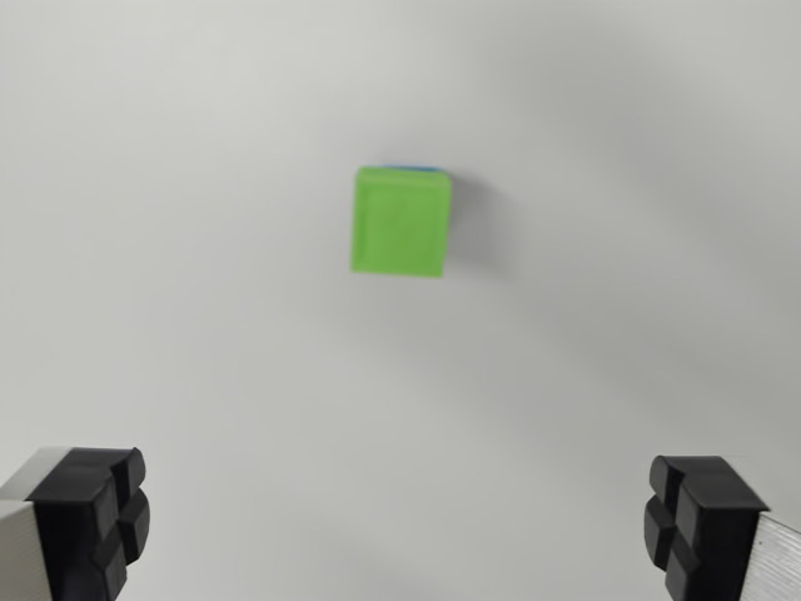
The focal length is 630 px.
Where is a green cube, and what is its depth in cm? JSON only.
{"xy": [402, 212], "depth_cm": 35.6}
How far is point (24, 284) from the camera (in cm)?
47.4
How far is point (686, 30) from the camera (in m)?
0.423
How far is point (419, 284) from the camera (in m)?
0.472
